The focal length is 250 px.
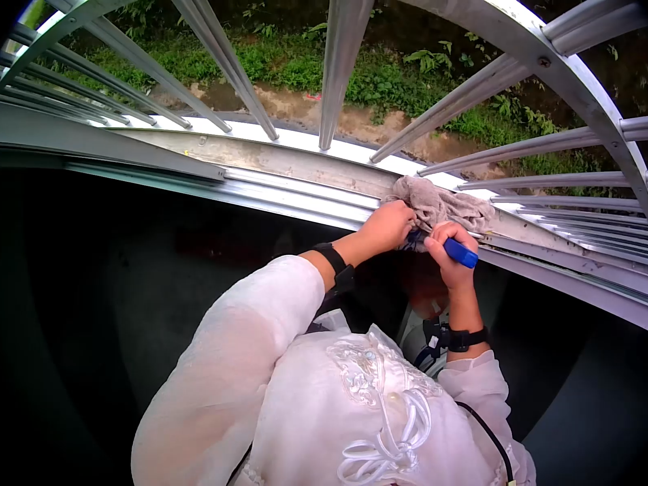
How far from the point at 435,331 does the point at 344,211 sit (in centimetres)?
29.1

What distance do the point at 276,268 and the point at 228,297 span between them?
73 millimetres

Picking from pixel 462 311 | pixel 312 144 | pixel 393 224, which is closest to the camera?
pixel 462 311

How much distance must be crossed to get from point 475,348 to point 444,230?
0.628 ft

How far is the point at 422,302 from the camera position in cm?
113.0

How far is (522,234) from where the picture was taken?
1.834 feet

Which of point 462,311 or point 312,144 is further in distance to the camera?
point 312,144

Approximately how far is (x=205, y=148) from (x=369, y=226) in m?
0.395

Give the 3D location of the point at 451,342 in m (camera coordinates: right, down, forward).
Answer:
(0.196, 0.158, 0.329)

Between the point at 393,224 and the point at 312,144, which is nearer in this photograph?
the point at 393,224

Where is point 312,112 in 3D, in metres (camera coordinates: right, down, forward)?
(-0.103, -1.055, 1.815)

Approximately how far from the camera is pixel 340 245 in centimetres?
36.0

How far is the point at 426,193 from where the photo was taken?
44.8 cm

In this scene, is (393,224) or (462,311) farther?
(393,224)

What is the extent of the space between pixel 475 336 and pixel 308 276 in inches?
10.55

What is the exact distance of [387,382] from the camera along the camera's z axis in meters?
0.223

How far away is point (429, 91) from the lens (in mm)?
1687

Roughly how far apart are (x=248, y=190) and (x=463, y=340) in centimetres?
47.7

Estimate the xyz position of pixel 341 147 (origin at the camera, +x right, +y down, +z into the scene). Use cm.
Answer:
(3.7, -20.4, 50.3)

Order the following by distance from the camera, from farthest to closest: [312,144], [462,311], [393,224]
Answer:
[312,144] > [393,224] > [462,311]

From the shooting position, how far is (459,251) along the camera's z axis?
0.926 feet

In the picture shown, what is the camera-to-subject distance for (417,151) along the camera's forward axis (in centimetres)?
187.8

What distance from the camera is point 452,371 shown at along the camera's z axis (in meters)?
0.308
